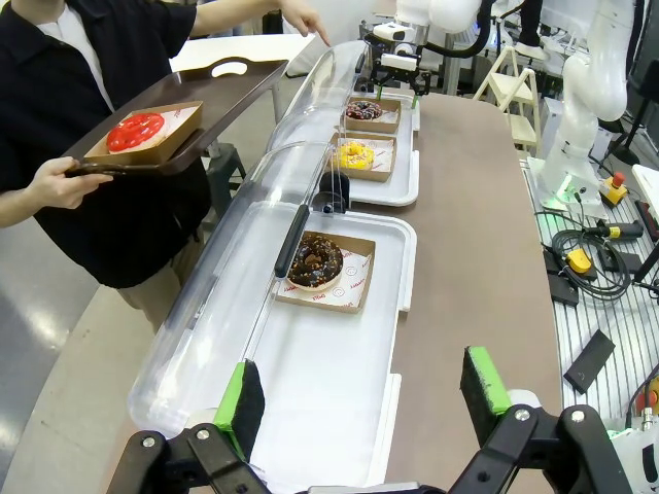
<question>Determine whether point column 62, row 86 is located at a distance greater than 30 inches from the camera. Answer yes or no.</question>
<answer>No.</answer>
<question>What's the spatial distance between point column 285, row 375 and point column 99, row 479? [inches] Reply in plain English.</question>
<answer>I'd say 48.3 inches.</answer>
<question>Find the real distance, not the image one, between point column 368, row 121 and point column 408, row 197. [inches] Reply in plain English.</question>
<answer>About 10.4 inches, straight-line.</answer>
